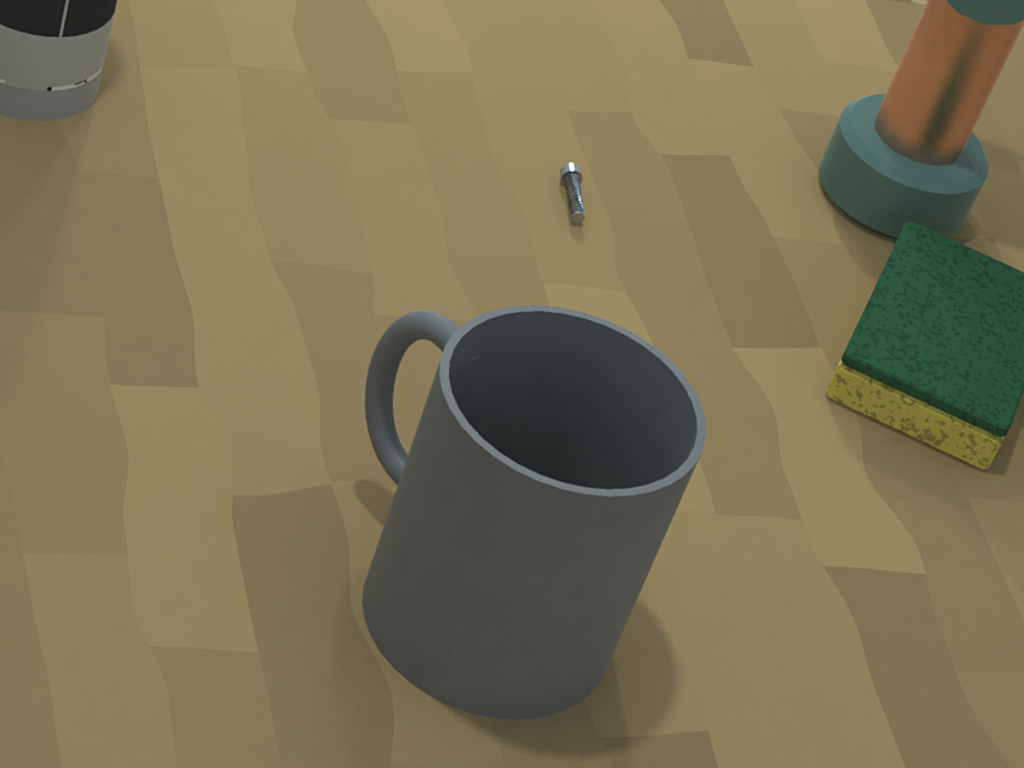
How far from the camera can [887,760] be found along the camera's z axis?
893mm

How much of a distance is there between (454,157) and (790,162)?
0.540 feet

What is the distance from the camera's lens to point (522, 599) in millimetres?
821

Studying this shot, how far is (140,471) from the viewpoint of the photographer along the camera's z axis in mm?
899

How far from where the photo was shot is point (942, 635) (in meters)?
0.949

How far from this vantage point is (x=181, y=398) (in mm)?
932

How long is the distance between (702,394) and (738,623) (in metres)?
0.124

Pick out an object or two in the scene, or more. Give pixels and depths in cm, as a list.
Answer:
- mug [505,539]: 80.7 cm

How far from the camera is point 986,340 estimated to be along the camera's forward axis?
41.45 inches

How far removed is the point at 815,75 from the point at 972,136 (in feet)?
0.330

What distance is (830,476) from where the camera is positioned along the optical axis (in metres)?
1.000

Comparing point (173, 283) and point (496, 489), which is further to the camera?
point (173, 283)

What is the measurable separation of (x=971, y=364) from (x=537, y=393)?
0.239 m

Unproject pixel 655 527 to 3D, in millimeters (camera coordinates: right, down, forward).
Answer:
(46, 46, 820)

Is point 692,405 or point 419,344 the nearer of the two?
point 692,405

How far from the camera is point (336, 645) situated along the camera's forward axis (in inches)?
33.96

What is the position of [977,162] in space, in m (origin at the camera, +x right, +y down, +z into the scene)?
(0.205, -0.098, 1.134)
